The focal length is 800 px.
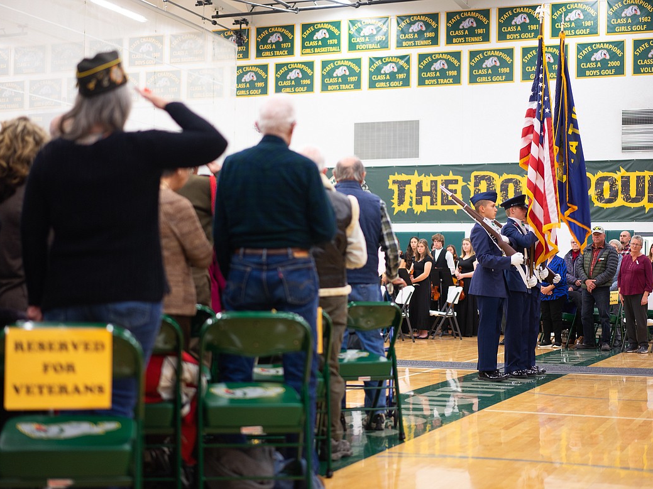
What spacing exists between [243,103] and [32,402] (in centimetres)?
1610

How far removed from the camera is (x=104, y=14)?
38.0ft

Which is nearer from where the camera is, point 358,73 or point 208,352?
point 208,352

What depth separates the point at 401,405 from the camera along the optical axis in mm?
6080

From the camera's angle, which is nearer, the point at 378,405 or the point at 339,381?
the point at 339,381

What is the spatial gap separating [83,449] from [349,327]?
8.22 ft

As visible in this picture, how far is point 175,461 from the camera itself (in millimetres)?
2933

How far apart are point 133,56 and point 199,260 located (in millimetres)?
9820

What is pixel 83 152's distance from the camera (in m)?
2.28

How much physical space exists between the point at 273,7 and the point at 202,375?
14.8 meters

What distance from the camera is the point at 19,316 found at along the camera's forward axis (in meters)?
3.16

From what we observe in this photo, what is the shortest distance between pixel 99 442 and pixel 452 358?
7827 mm

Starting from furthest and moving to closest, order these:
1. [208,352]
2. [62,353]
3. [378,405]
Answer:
1. [378,405]
2. [208,352]
3. [62,353]

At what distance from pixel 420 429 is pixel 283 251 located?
241 centimetres

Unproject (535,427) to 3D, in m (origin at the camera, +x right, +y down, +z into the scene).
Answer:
(1.38, 1.21, 5.28)

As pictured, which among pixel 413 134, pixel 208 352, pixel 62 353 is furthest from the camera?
pixel 413 134

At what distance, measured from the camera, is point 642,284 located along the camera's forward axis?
1068 cm

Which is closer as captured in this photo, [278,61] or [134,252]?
[134,252]

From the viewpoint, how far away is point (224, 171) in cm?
329

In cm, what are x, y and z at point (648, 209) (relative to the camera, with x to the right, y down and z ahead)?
(596, -64, 1469)

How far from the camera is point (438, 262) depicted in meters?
13.3

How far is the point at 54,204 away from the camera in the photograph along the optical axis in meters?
2.29

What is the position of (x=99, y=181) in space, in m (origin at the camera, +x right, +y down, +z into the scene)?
(-0.64, -0.18, 2.26)
